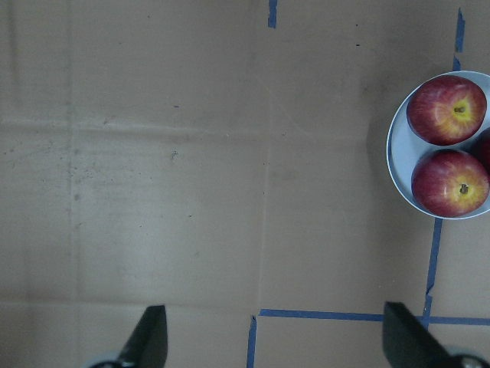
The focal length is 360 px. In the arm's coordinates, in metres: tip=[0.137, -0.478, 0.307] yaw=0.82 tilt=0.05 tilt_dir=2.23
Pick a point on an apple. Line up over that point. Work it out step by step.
Apple: at (446, 110)
Where the gripper would land: (254, 214)
Error right in the picture ≈ 0.207 m
Error up in the picture ≈ 0.119 m
Picture right, in the arm's axes = (cos(yaw), sin(yaw)) = (cos(0.82), sin(0.82)) = (0.682, 0.731)
Picture up, in the arm's axes = (-sin(yaw), cos(yaw)) = (-0.731, 0.682)
Move = error right × picture right + error up × picture up = 0.207 × (0.682, 0.731) + 0.119 × (-0.731, 0.682) = (0.054, 0.232) m
Target = tip + move = (0.137, -0.478) + (0.054, 0.232) = (0.191, -0.246) m
Length of the move = √(0.054² + 0.232²) = 0.238 m
Lined up before moving (within 0.02 m)? 0.238 ≥ 0.02, so no
